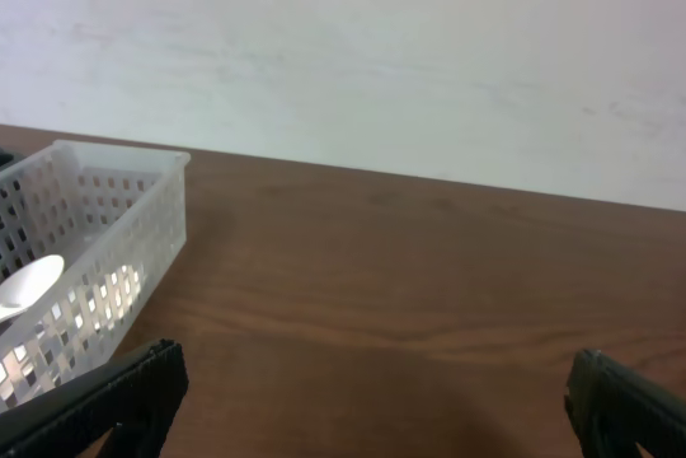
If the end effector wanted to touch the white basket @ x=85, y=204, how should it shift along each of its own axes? left 28.0 centimetres / down 7.2 centimetres / forward 29.4 centimetres
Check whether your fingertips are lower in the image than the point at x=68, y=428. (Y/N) N
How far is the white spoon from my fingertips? 34.4 centimetres
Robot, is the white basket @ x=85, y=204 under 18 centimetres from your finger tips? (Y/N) N
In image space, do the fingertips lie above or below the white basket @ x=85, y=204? below
